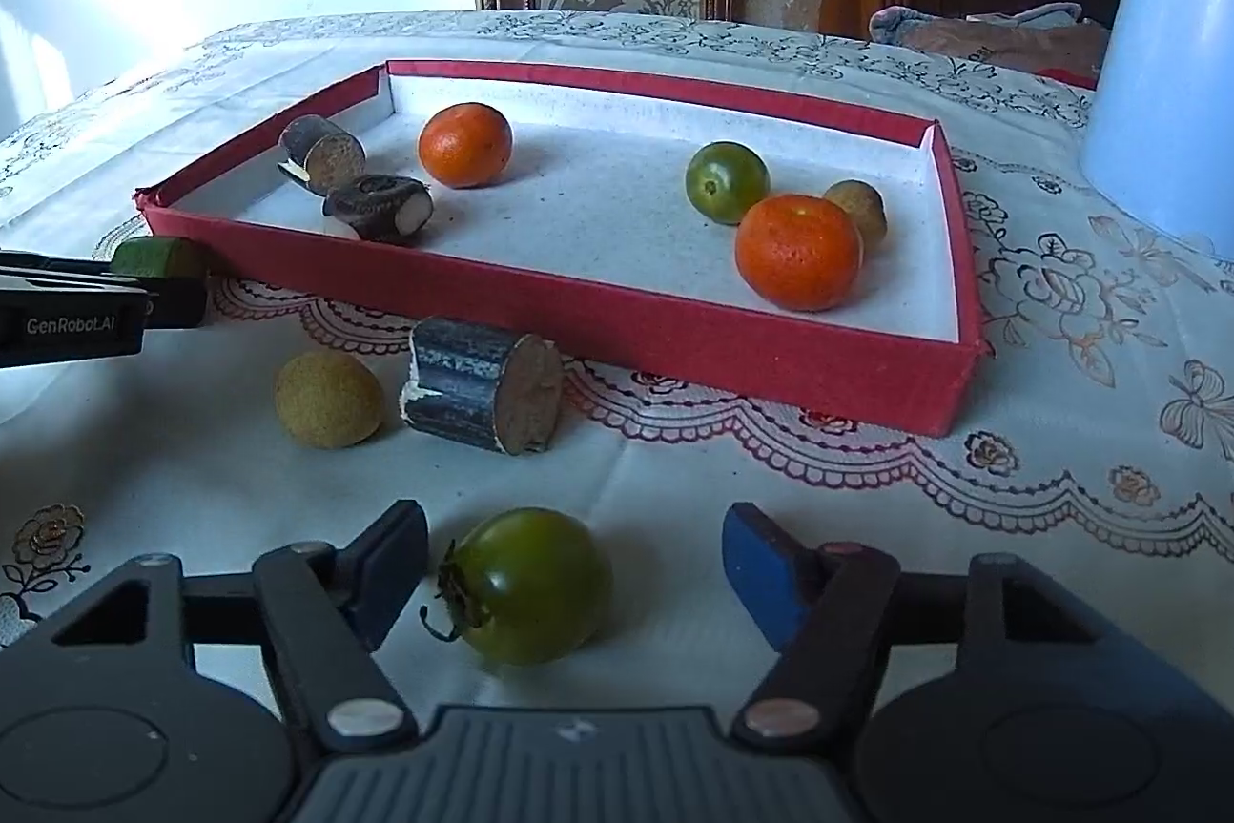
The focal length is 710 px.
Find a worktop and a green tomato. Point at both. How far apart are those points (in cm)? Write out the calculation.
Worktop: pixel (1073, 501), depth: about 16.3 cm
Green tomato: pixel (524, 586), depth: about 12.9 cm
Offset across the image: about 15.3 cm
Depth offset = 16.3 - 12.9 = 3.4 cm
Distance = sqrt(offset across the image^2 + depth offset^2) = sqrt(15.3^2 + 3.4^2) = 15.7 cm
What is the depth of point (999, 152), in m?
0.363
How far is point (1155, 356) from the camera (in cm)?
20.8
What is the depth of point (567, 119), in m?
0.372
